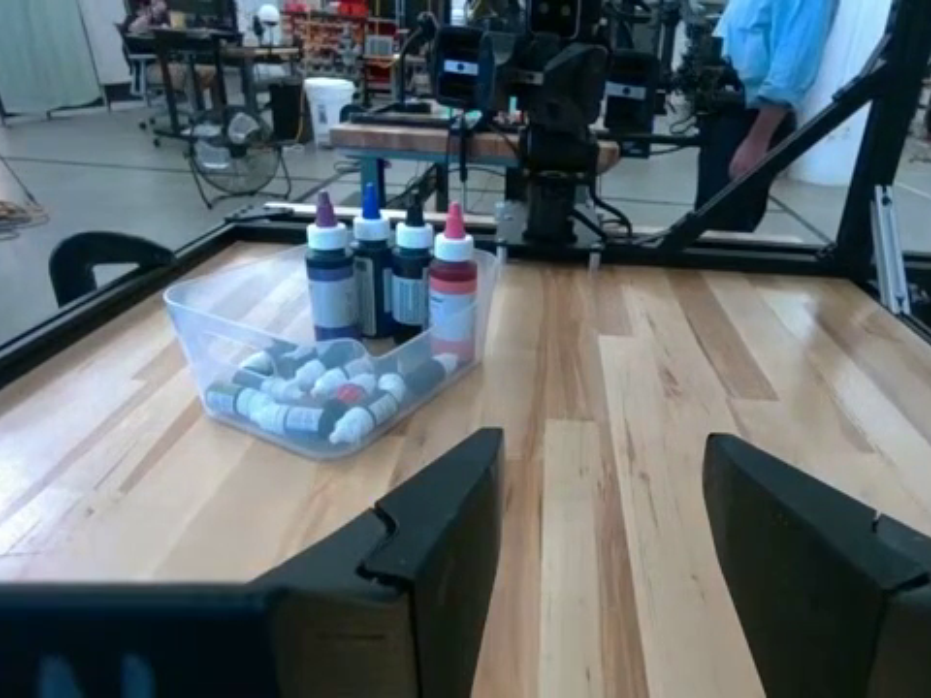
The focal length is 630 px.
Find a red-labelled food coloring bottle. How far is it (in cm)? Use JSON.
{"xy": [452, 268], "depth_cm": 45.9}
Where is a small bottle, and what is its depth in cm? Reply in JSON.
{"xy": [328, 260], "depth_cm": 48.1}
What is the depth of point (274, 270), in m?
0.700
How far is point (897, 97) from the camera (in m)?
0.674
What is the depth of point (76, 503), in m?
0.346
